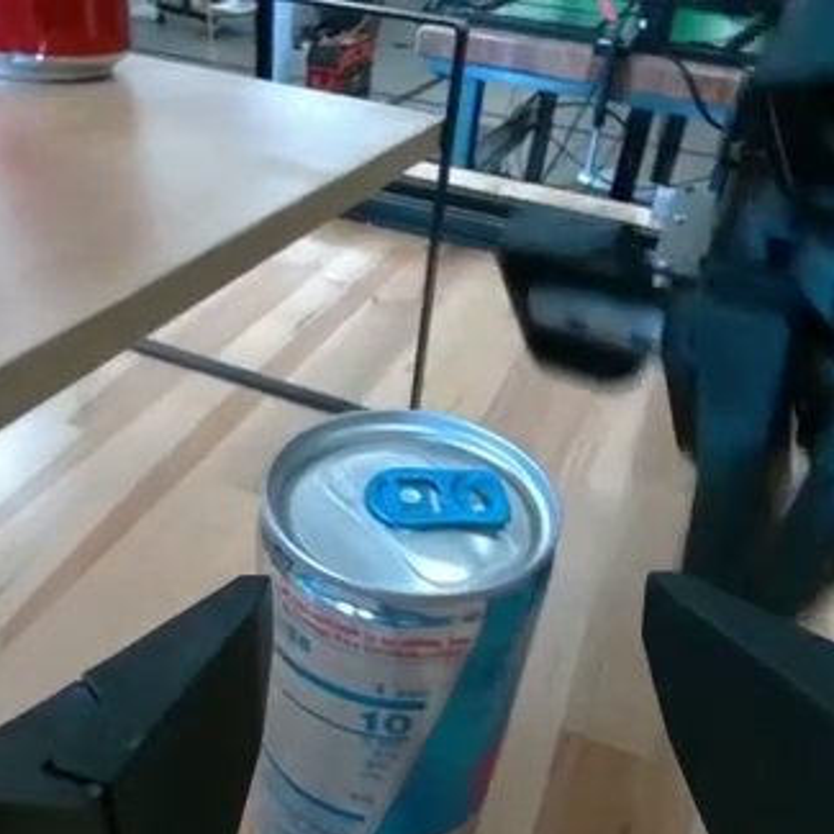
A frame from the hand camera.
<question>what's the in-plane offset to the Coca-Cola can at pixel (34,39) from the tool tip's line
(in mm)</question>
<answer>left by 138, up by 99</answer>
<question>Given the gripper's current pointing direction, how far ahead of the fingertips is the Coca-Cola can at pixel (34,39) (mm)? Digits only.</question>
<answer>231</answer>
